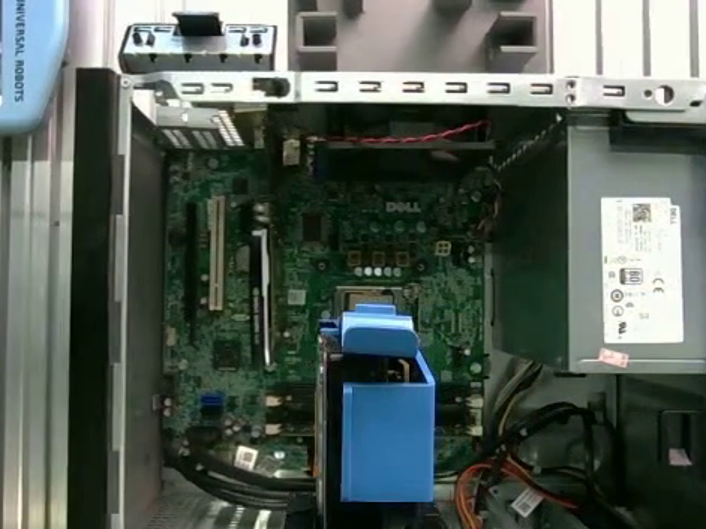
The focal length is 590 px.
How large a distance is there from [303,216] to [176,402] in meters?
0.170

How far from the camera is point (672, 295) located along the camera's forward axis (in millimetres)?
319

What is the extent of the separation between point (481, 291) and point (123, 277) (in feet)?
0.883

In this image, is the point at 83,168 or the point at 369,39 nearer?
the point at 83,168

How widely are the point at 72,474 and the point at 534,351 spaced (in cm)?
27.0

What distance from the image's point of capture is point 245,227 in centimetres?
44.8

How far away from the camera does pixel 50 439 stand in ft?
1.487

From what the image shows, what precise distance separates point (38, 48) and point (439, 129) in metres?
0.312

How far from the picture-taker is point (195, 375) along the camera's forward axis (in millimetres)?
443

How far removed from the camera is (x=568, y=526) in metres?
0.401

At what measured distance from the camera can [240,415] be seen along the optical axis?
1.450 feet

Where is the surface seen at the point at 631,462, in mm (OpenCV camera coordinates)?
(206, 147, 440)

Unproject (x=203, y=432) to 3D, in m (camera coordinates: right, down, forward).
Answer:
(-0.112, 0.125, 0.433)

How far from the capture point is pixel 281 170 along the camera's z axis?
45.4 cm

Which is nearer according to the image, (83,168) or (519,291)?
(83,168)

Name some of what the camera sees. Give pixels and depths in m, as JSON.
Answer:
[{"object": "grey power-supply box", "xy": [631, 274], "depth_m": 0.319}, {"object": "motherboard", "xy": [287, 274], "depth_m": 0.451}]

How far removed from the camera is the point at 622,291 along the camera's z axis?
31.9cm

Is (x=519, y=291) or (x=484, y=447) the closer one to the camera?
(x=519, y=291)
